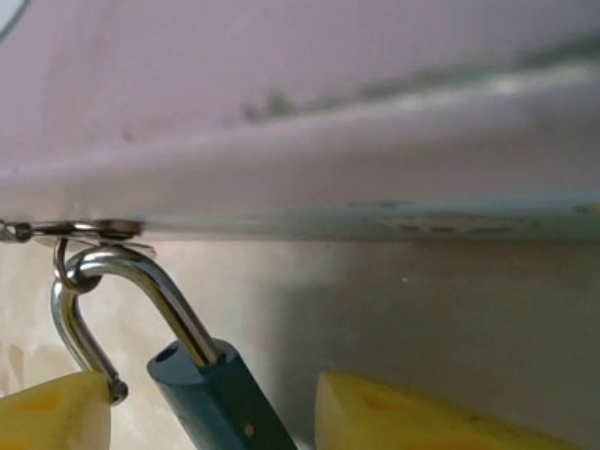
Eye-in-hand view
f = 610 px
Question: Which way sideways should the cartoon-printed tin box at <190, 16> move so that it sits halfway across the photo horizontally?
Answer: right

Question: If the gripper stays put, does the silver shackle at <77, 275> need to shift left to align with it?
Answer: no

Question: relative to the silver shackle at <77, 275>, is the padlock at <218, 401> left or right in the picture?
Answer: right

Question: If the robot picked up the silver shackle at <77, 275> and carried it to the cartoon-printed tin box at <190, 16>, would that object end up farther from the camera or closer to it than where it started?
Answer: closer

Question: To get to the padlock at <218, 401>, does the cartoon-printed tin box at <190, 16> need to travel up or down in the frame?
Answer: down

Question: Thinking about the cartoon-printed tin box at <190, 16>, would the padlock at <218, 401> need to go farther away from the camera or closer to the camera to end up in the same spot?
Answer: closer

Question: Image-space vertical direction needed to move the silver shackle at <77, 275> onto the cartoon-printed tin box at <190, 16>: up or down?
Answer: up

